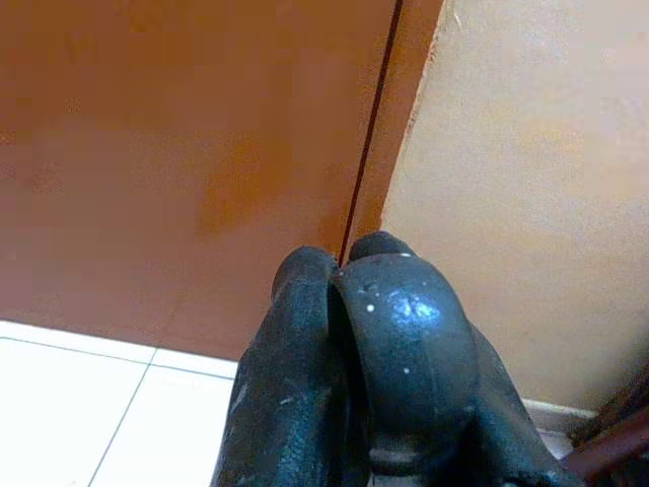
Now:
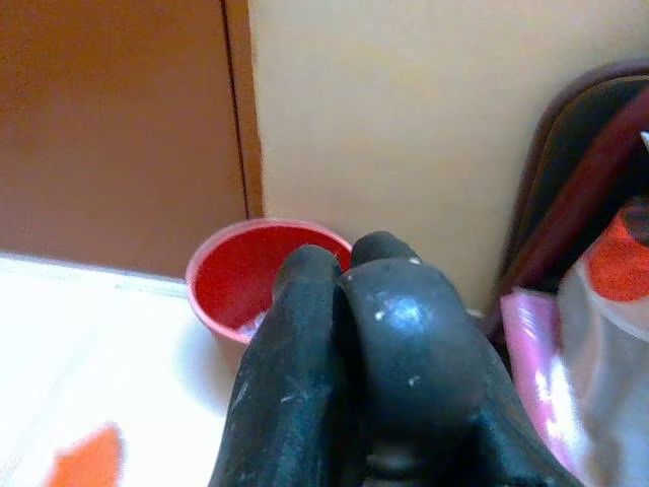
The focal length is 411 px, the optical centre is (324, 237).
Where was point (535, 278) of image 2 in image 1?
out of view
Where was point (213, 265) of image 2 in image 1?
hidden
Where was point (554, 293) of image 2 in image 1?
out of view
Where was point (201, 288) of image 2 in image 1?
hidden
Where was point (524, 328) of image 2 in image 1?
out of view
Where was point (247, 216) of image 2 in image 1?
hidden
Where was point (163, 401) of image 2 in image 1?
out of view
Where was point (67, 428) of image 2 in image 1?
out of view
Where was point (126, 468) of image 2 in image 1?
out of view
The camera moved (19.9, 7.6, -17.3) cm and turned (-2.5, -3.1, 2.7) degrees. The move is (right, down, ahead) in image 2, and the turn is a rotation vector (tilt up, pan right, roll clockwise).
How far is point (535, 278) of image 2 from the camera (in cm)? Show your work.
Same point in image 1: out of view, so can't triangulate
Depth: about 58.3 cm
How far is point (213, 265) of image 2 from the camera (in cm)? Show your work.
Same point in image 1: hidden, so can't triangulate
Depth: about 74.1 cm
